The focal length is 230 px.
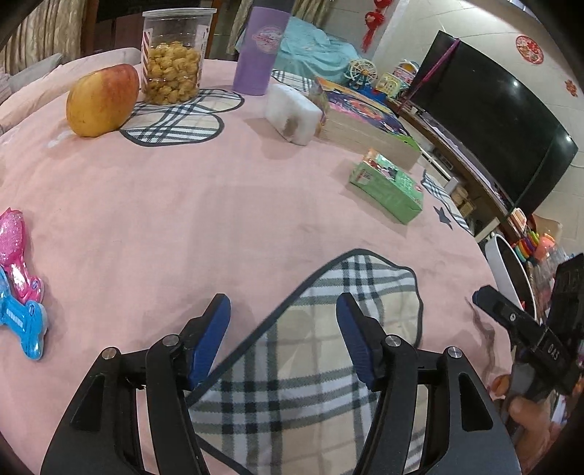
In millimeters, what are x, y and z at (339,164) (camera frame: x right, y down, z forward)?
(70, -91, 251)

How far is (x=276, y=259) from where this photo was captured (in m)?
0.15

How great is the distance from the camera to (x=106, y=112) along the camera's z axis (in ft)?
0.49

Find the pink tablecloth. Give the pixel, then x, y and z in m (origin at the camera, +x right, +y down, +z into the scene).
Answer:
[183,227], at (-0.066, -0.009, 0.143)

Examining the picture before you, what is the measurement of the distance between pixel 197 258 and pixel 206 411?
0.09 m

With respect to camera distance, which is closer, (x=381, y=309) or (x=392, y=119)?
(x=381, y=309)

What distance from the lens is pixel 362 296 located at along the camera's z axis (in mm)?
151

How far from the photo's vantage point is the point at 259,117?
26.9 centimetres

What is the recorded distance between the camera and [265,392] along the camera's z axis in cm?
10.0

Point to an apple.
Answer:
(102, 99)

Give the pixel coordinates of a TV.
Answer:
(489, 110)

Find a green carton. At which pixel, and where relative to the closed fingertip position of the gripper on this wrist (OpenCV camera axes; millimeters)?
(387, 187), offset (113, -91, 84)

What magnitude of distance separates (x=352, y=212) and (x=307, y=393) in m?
0.16

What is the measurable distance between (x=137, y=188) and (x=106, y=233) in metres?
0.05

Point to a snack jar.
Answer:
[172,55]

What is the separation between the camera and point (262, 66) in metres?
0.29

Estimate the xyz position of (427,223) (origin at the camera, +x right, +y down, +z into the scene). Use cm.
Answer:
(18.8, -2.2, 24.4)

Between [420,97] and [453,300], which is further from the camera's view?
[420,97]

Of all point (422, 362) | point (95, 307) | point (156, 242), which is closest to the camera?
point (422, 362)

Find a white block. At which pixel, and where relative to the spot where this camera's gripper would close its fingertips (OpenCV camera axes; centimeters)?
(292, 113), offset (1.3, -17.4, 9.0)

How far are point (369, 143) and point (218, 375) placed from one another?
32.4cm

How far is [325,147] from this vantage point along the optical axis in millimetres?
268

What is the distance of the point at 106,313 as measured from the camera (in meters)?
0.10
